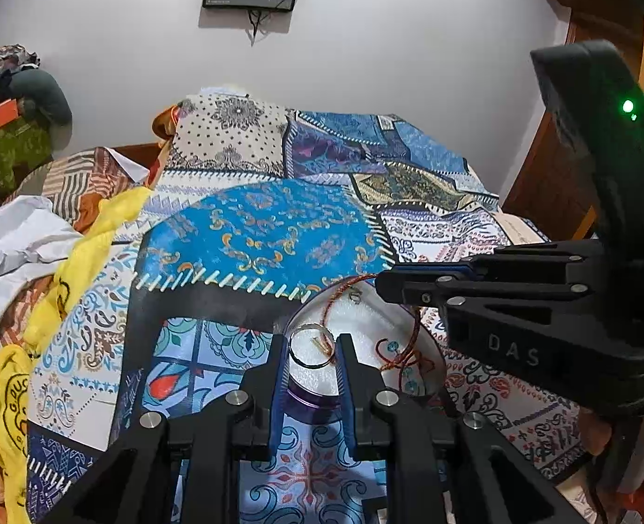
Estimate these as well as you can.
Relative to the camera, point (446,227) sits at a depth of 325 mm.
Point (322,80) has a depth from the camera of 1231 mm.
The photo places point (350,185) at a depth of 432 mm.
